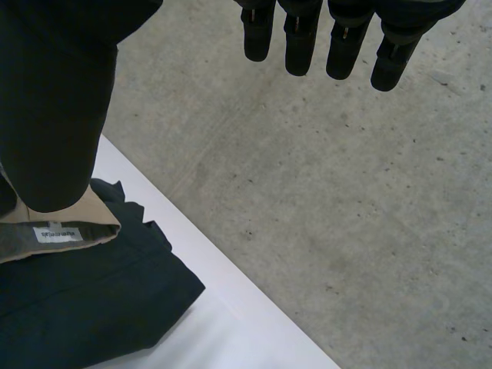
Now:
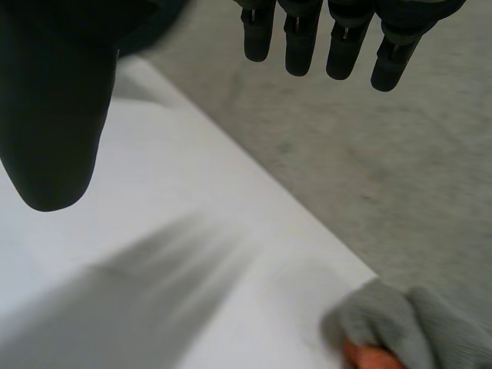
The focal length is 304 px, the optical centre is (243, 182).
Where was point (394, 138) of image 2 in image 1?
[352, 227]
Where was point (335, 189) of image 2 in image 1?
[299, 278]
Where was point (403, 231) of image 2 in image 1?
[369, 322]
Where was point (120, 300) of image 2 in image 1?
out of view
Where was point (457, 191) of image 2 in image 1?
[416, 280]
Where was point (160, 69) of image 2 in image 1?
[128, 157]
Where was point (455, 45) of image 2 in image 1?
[396, 144]
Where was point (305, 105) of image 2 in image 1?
[266, 194]
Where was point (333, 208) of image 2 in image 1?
[298, 298]
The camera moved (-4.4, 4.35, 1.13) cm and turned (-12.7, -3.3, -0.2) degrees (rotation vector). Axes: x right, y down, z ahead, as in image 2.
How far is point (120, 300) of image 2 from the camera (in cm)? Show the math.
Same point in image 1: out of view, so can't triangulate
Depth by eye ≈ 28.0 cm
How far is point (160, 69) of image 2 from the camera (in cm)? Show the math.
Same point in image 1: (128, 157)
Lens distortion: small
Without the rotation = (128, 157) rotated by (12.7, 3.3, 0.2) degrees = (143, 88)
Parallax in y = 88 − 69 = 19 px
Pixels from centre = 88 − 182 = -94 px
Depth = (focal length × move down − pixels from centre × move ahead) ÷ parallax = (304 × 4.35 − (-94) × 1.13) ÷ 19 = (1322.4 − (-106.22)) ÷ 19 = 1428.62 ÷ 19 = 75.2 cm
